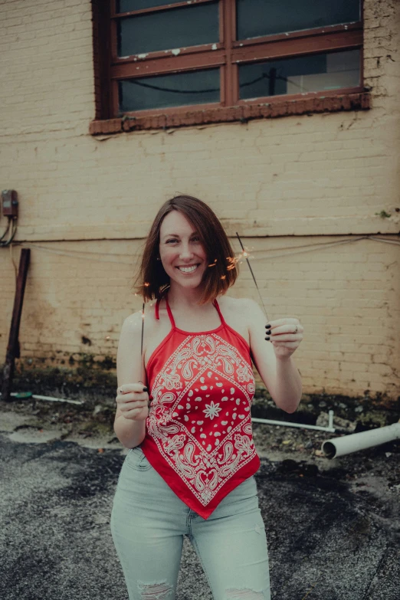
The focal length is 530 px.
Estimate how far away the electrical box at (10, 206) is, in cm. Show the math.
Endpoints: (9, 189), (10, 218)
Real span ≈ 36.6 cm
Apparent span = sqrt((10 - 9)^2 + (218 - 189)^2) = 29 px
Distance from the camera = focal length * real span / apparent span = 530 * 36.6 / 29 = 668.9 cm
